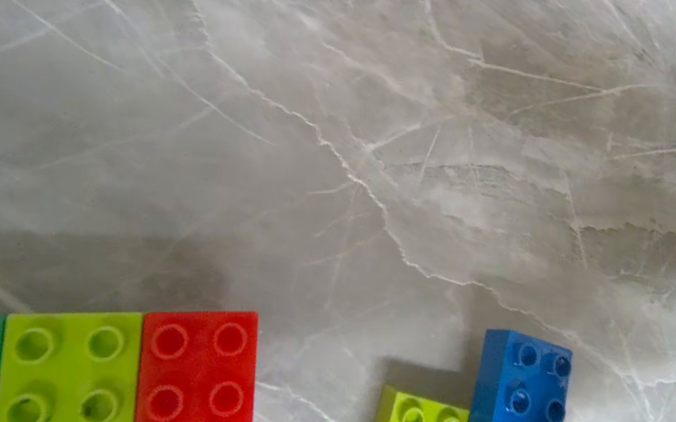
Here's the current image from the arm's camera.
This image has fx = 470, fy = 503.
Tell me how far into the scene pixel column 575, row 353 sits, measured from the camera. (in centimetres) Leave out the unit. -> 21.4
How far is pixel column 319, row 49 from me, looking through this camera in centimetres? Leave out the unit. -> 21.6
More than 8.3 centimetres between the camera and pixel column 411, row 387? -> Yes.
Of the two, pixel column 56, row 362 and pixel column 44, row 154, which is closest to the camera? -> pixel column 56, row 362
